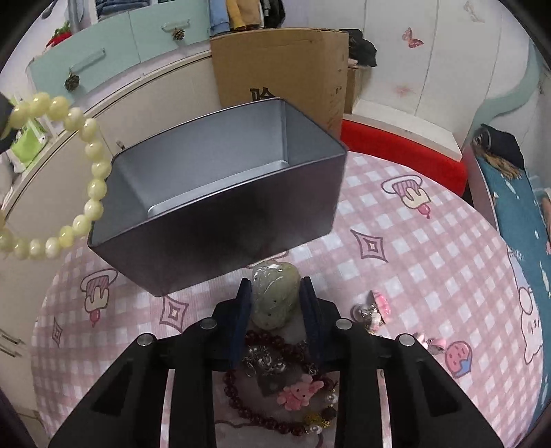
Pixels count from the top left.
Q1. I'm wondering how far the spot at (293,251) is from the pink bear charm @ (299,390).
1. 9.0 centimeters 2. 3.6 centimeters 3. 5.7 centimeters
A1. 1

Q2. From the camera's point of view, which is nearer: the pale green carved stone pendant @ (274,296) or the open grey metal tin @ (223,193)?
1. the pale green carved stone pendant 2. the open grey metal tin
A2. 2

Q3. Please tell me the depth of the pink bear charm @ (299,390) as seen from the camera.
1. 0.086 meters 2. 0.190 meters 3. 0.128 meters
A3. 1

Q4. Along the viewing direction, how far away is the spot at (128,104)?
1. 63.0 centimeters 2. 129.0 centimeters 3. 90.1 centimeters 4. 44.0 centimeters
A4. 4

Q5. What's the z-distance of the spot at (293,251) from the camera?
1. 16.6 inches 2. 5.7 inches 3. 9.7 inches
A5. 2

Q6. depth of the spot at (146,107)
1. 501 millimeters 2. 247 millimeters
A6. 1

